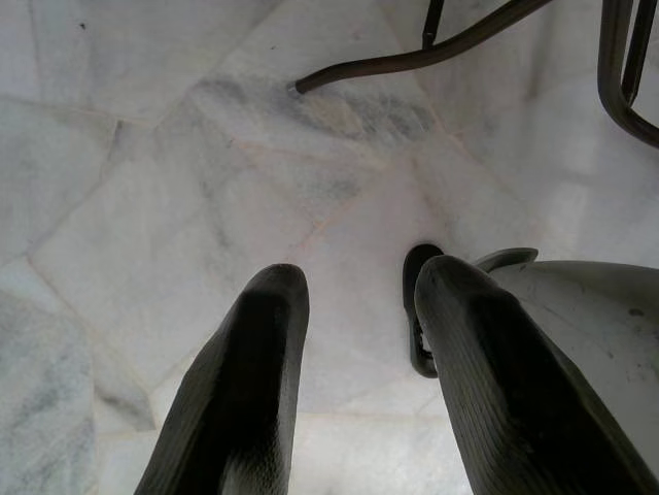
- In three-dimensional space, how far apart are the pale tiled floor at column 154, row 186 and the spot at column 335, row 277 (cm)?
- 34.5 centimetres.
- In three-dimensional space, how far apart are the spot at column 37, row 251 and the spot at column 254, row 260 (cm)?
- 39.2 centimetres.
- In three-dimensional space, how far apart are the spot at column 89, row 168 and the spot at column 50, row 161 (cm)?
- 7.5 centimetres.
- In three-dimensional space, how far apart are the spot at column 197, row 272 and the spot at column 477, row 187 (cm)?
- 47.6 centimetres.
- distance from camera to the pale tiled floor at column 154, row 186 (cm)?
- 71.1 centimetres.
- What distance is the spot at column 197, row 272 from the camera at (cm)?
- 69.5 centimetres.
